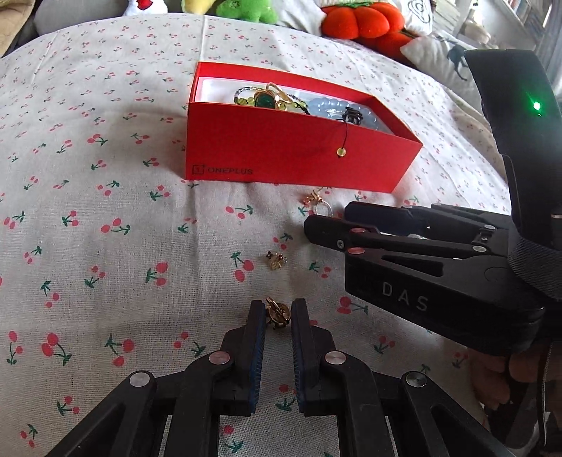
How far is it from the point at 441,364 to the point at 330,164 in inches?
6.08

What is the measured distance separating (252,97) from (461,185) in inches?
11.19

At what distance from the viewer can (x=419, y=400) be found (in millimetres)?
55

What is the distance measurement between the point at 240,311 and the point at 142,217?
0.257 feet

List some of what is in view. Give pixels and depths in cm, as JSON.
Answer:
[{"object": "small gold earring", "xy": [278, 314], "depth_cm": 12.2}, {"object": "cherry-print bedspread", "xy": [105, 281], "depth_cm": 10.7}]

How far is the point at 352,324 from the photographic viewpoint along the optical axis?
12.8 centimetres

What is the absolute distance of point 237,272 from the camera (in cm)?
13.3

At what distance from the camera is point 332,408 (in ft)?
0.212

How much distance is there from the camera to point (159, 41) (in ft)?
0.967

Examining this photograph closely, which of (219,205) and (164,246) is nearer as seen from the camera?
(164,246)

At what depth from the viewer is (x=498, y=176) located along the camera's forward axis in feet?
1.142

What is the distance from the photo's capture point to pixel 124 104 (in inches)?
7.49

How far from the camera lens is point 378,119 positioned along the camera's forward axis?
224 millimetres

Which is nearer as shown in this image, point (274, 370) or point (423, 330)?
point (274, 370)

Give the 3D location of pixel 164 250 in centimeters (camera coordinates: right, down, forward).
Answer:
(-6.2, 0.8, 12.8)

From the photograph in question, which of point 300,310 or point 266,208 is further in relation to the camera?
point 266,208

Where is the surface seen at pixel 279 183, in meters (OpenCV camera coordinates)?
(-0.001, -0.039, 0.188)

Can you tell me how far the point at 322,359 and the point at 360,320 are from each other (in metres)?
0.061
